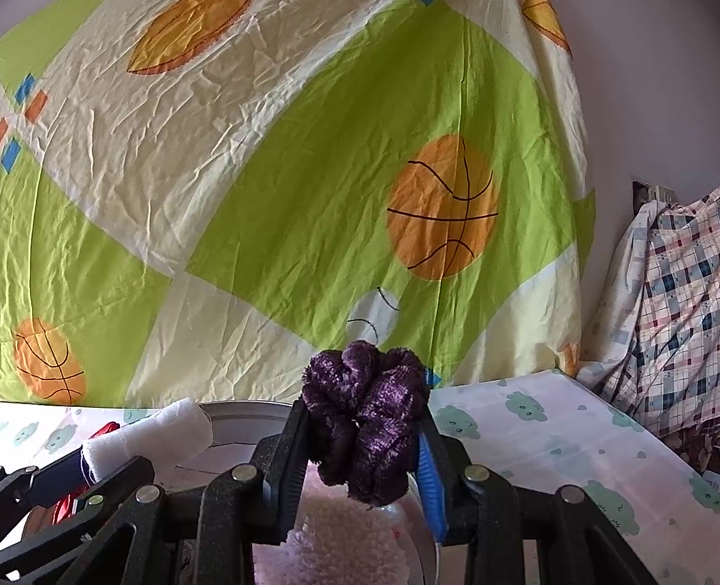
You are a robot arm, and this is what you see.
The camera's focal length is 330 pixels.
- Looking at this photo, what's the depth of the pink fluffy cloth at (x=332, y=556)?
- Its depth is about 103 mm.
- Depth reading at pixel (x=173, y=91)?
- Somewhere near 256 mm.
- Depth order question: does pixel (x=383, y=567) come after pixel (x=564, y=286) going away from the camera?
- no
